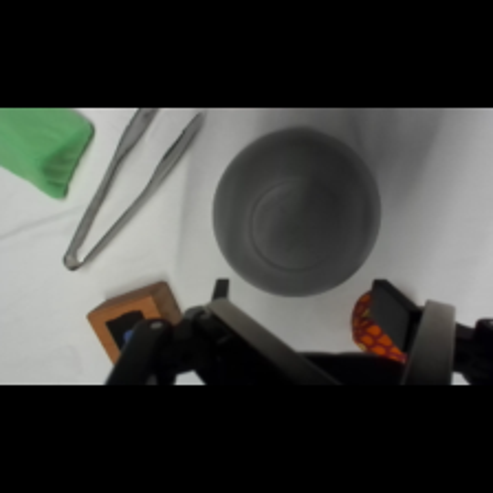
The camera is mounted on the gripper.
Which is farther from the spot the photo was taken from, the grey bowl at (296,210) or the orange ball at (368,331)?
the orange ball

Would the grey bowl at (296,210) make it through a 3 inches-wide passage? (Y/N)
N

